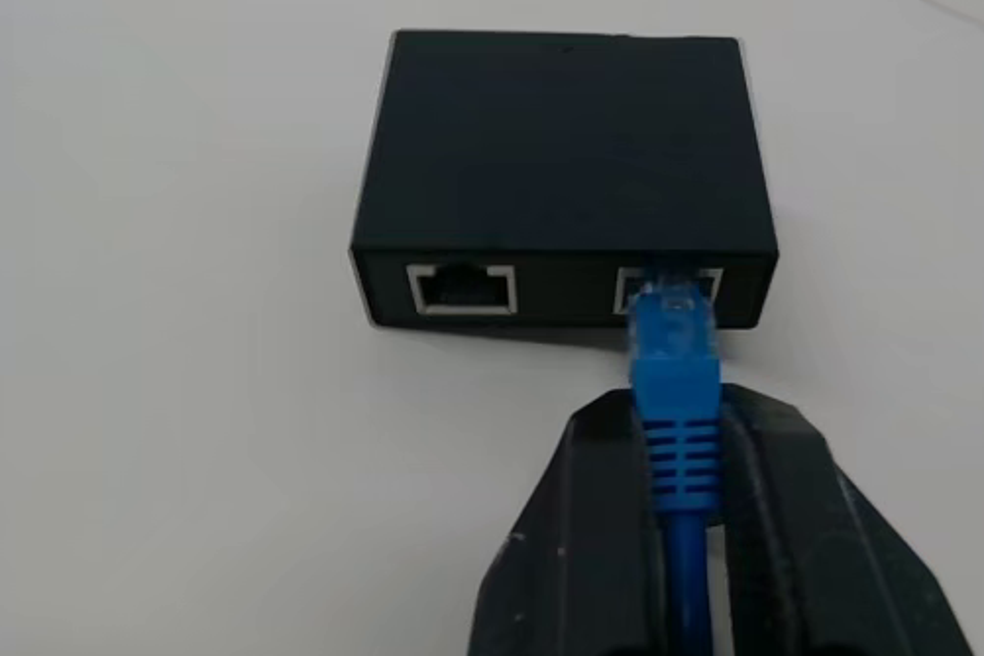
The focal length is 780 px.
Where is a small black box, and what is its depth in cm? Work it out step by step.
Position in the image: (550, 167)
Opposite edges: (366, 178), (763, 180)
Size in pixels = sqrt((763 - 366)^2 + (180 - 178)^2) = 397 px
Actual size ≈ 5.3 cm
Distance = focal length * actual size / size in pixels = 780 * 5.3 / 397 = 10.4 cm
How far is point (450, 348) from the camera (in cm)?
11.6
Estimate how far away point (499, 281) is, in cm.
10.0
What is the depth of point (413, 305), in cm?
10.5
